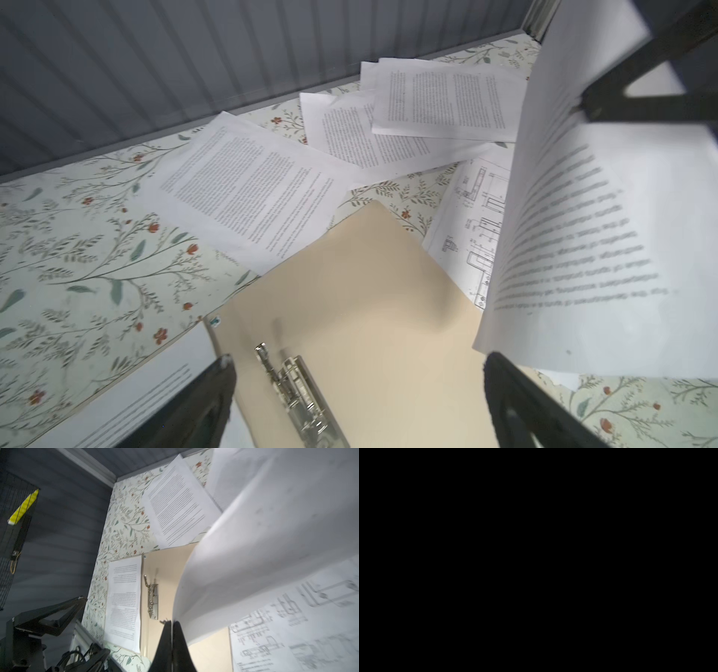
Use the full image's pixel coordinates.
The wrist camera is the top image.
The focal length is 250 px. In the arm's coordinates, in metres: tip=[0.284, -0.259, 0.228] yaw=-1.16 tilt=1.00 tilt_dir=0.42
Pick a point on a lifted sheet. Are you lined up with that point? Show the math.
Lifted sheet: pixel (602, 232)
Spot straight below the gripper: (359, 378)
Gap right in the image ≈ 0.124 m
Gap up in the image ≈ 0.055 m
Image right, in the arm's axes = (cos(yaw), sin(yaw)) = (cos(-1.16), sin(-1.16)) = (0.399, -0.917)
Image up, in the arm's axes = (-sin(yaw), cos(yaw)) = (0.917, 0.399)
Move = gap right · image right + gap up · image up = 0.124 · (0.399, -0.917) + 0.055 · (0.917, 0.399) = (0.100, -0.092) m
New position = tip + move = (0.284, -0.259) + (0.100, -0.092) = (0.384, -0.351) m
Length of the move = √(0.100² + (-0.092)²) = 0.136 m
Lined up (within 0.02 m)? 0.136 ≥ 0.02, so no
